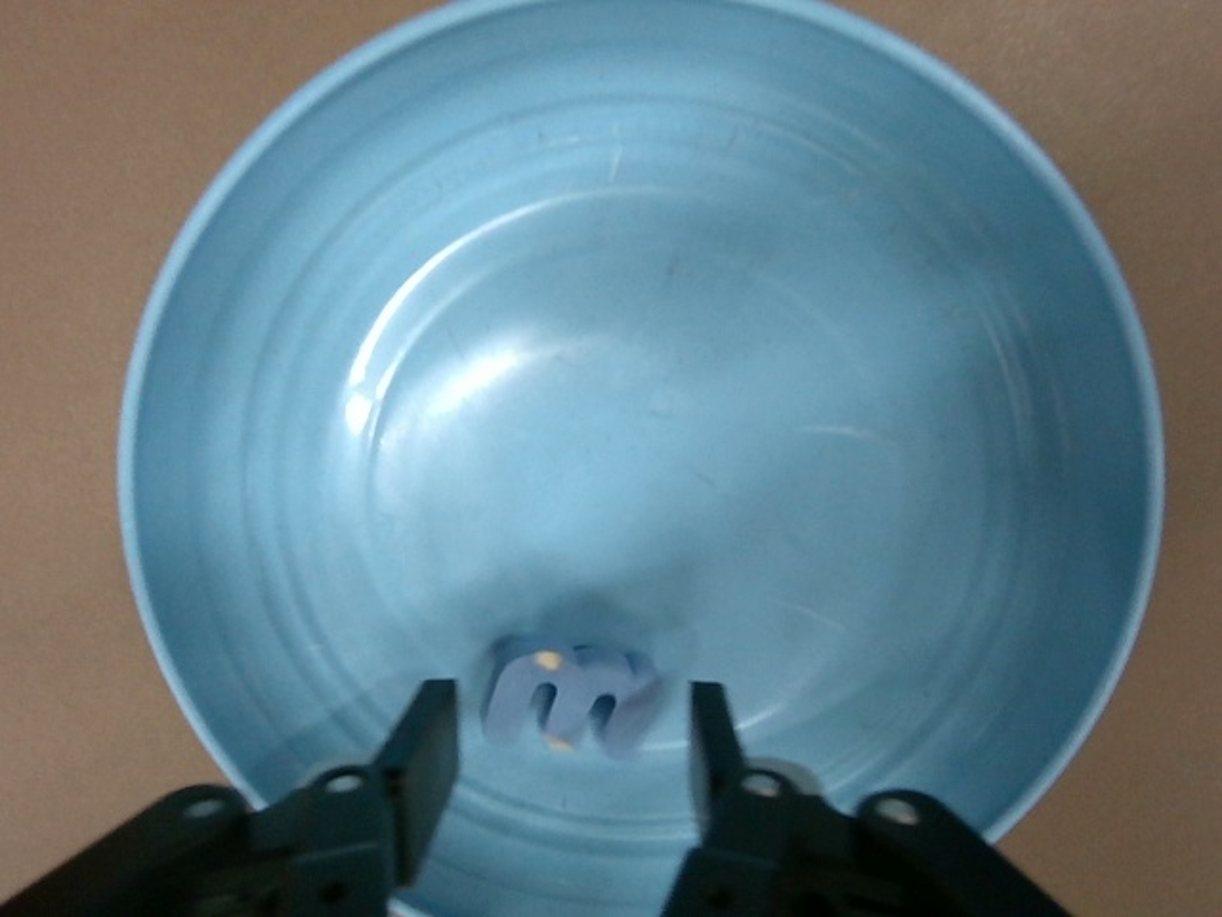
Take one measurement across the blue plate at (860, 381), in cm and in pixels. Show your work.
True size ≈ 19.5 cm
Edges: (121, 458), (1161, 458)
Apparent size = 1161 - 121 = 1040 px
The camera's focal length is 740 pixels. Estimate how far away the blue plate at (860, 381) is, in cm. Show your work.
Distance = focal length * true size / apparent size = 740 * 19.5 / 1040 = 13.9 cm
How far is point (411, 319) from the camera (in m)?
0.154
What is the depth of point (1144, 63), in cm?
14.3
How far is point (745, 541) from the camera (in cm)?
16.2
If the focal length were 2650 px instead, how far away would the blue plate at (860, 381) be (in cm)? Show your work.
Distance = focal length * true size / apparent size = 2650 * 19.5 / 1040 = 49.7 cm
